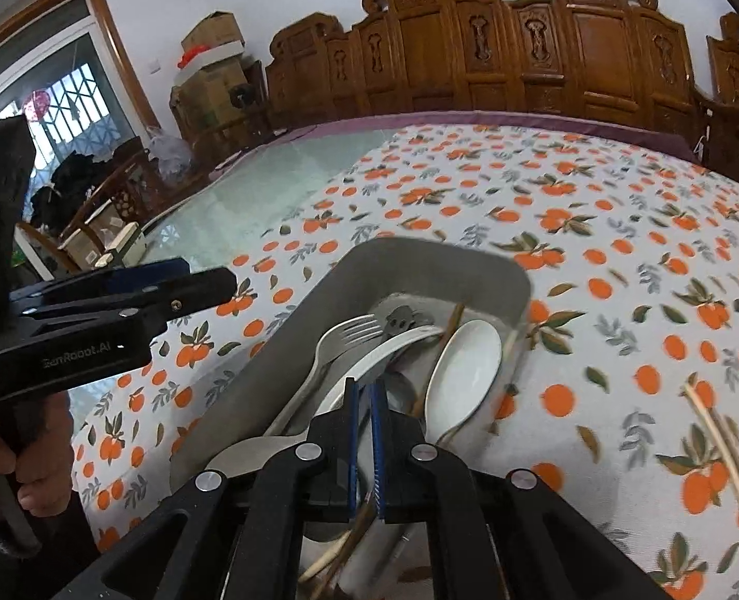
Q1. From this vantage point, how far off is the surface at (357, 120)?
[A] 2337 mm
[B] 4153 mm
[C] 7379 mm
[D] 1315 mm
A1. D

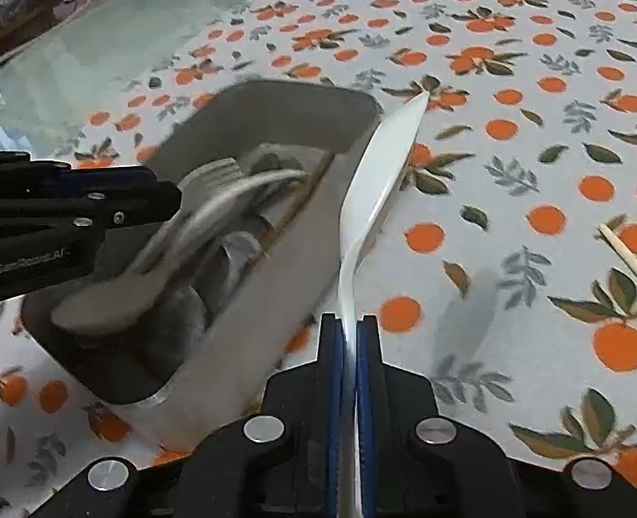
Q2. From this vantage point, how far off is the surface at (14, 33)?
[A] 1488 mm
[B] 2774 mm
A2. A

